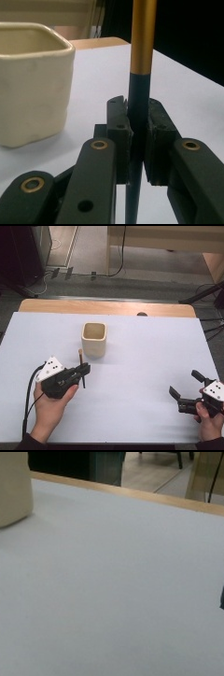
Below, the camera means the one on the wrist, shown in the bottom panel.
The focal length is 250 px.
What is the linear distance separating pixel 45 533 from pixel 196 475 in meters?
1.416

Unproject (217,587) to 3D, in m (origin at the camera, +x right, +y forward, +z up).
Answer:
(0.102, 0.260, -0.023)

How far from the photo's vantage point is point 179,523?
0.377m

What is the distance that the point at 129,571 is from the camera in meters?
0.274

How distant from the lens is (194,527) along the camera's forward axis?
1.196 ft

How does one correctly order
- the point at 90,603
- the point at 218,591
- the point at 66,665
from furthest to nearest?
the point at 218,591, the point at 90,603, the point at 66,665

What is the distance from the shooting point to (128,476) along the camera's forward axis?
9.580 feet

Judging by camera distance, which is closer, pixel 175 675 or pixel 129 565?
pixel 175 675

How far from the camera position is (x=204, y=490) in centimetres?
154.1

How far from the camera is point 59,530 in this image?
0.341 metres

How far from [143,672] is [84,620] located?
64 millimetres

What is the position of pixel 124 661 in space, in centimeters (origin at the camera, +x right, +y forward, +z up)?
(0.8, 18.5, -7.1)

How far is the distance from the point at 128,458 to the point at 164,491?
1.452 metres

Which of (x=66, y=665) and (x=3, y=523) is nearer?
(x=66, y=665)

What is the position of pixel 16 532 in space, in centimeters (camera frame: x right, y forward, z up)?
(-13.2, 33.4, 4.4)

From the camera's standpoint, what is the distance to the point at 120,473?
7.356 feet

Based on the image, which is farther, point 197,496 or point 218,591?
point 197,496

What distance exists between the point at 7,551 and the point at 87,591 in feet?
0.398

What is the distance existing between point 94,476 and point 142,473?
4.831ft

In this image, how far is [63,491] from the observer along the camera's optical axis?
469 mm

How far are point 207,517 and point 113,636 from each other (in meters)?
0.269

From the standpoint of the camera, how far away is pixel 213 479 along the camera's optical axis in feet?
4.833

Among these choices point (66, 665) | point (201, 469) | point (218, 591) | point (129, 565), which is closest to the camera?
point (66, 665)
